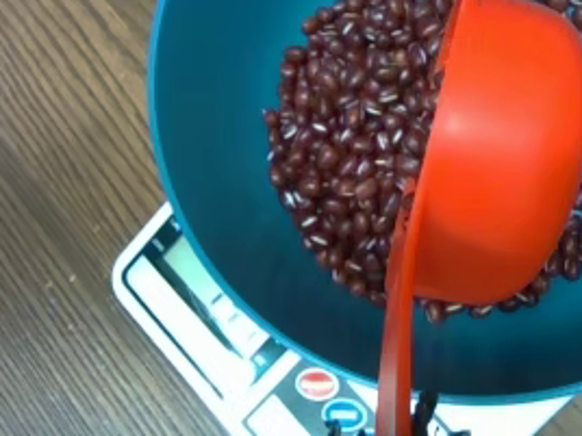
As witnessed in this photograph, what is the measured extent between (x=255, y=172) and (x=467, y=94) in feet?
0.320

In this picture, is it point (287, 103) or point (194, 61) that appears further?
point (287, 103)

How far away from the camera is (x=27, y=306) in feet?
1.029

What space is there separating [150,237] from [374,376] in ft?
0.462

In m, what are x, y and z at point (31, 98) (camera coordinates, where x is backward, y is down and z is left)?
(-0.327, -0.052, 0.110)

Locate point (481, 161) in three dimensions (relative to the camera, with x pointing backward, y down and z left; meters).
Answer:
(-0.135, -0.011, -0.037)

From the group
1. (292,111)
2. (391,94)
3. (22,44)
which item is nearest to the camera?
(391,94)

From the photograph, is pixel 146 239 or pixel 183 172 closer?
pixel 183 172

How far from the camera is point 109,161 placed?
311mm

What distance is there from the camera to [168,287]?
27.6cm

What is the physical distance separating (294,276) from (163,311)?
89 millimetres

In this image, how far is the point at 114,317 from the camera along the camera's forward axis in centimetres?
30.1

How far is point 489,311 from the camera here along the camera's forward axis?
207 mm

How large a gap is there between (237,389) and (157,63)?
0.413 feet

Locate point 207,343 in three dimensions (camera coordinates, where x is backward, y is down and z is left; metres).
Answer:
(-0.269, 0.046, 0.029)

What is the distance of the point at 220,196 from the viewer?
0.201 m

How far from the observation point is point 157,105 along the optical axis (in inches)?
7.45

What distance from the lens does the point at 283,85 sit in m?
0.233

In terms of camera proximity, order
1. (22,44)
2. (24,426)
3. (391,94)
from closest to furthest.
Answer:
(391,94), (24,426), (22,44)

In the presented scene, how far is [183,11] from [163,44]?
1.2cm

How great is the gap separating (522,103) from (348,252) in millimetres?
90

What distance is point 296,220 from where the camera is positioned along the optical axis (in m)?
0.221

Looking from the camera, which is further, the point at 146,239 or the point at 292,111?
the point at 146,239
